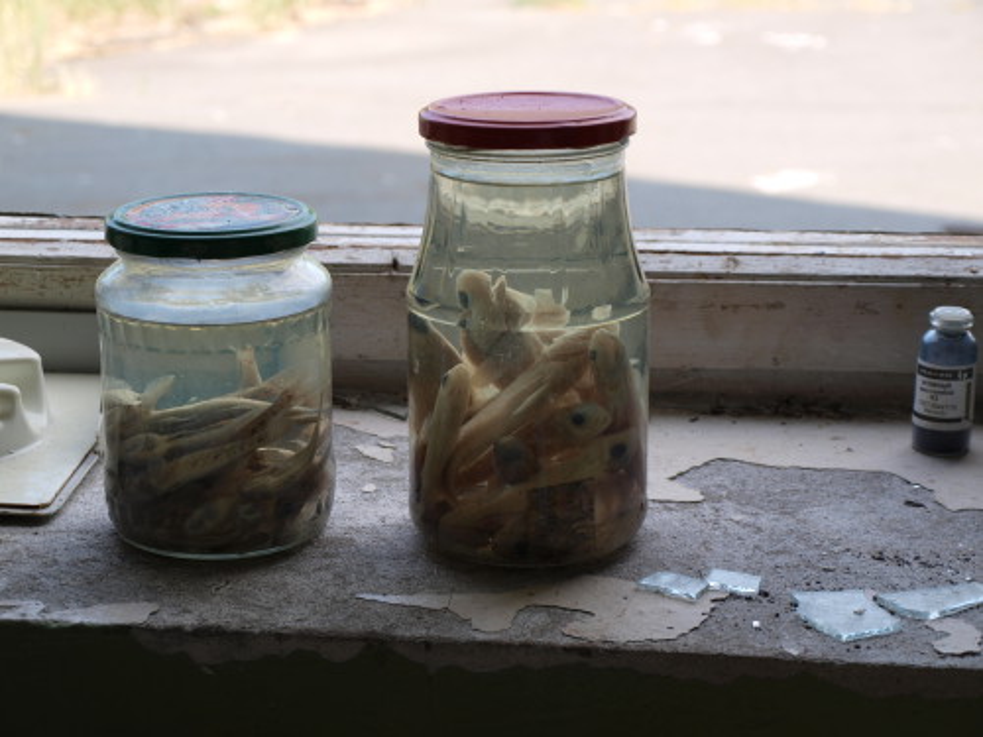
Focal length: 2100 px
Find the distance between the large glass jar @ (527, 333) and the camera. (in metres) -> 0.842 m.
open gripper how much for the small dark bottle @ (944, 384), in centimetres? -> 2.8 cm.
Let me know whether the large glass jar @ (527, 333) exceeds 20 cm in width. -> Nope.
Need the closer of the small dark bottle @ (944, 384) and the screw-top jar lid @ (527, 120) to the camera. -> The screw-top jar lid.
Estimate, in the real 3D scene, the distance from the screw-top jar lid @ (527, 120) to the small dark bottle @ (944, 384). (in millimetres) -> 273 mm.
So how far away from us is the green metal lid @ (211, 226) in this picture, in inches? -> 33.0 in.
